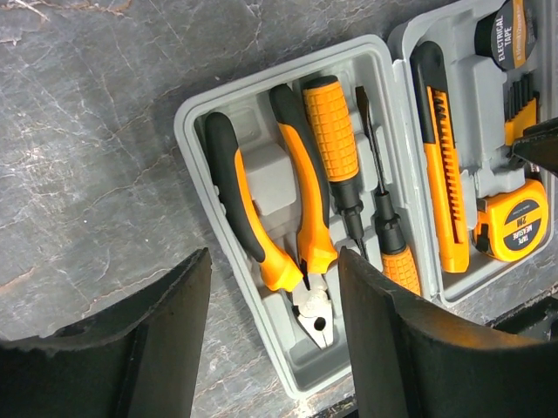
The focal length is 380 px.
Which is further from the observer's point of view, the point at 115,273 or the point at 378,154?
the point at 378,154

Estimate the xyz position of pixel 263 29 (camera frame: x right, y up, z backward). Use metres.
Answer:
(-0.008, 0.092, -0.194)

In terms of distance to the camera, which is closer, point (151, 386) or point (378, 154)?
point (151, 386)

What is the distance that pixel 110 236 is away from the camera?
7.59 inches

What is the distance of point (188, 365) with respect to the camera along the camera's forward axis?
0.351 feet

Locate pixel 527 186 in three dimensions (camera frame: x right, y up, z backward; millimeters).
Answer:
(182, 16, -273)

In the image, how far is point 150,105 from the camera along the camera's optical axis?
183 mm

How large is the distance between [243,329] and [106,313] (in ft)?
0.544

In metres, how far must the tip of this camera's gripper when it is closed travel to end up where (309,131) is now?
0.078

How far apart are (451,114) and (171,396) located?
0.768 feet

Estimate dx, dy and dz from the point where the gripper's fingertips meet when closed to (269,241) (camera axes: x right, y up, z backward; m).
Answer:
(-0.003, 0.002, -0.052)

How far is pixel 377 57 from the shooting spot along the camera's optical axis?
0.653 feet

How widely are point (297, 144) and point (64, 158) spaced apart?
4.37 inches

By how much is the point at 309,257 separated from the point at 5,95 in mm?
164

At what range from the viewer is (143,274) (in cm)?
20.5

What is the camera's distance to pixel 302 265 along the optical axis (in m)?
0.221

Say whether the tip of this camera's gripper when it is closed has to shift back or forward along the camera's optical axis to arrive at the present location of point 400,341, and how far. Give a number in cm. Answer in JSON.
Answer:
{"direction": "back", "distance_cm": 7.6}

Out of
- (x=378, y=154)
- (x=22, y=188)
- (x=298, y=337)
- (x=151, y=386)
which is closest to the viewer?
(x=151, y=386)

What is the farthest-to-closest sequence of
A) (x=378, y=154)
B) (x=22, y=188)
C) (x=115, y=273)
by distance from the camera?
(x=378, y=154) → (x=115, y=273) → (x=22, y=188)

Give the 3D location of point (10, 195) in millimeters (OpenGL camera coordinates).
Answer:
(-122, 6, -170)

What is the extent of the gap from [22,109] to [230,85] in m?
0.091

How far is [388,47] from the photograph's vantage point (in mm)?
214

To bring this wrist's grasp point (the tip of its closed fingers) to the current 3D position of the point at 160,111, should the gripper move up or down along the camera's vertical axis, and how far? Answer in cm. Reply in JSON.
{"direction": "up", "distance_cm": 6.7}

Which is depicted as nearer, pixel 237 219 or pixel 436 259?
pixel 237 219

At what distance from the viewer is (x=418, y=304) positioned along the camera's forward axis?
0.296 ft

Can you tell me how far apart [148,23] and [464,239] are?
0.769 feet

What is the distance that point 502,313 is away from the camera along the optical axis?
349 mm
